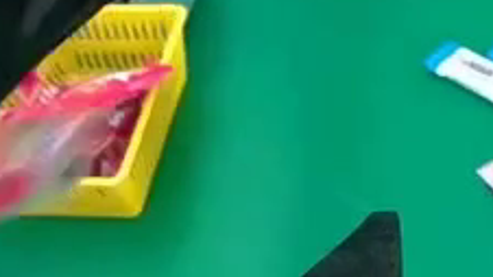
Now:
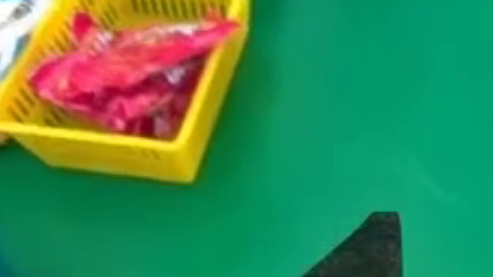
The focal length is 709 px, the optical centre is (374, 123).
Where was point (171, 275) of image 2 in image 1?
out of view
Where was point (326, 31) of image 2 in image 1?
[258, 70]
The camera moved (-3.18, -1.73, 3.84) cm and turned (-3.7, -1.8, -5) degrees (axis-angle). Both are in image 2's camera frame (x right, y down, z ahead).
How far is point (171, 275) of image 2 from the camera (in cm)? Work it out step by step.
Match in image 1: out of view, so can't triangulate
Depth by eye ≈ 37.4 cm
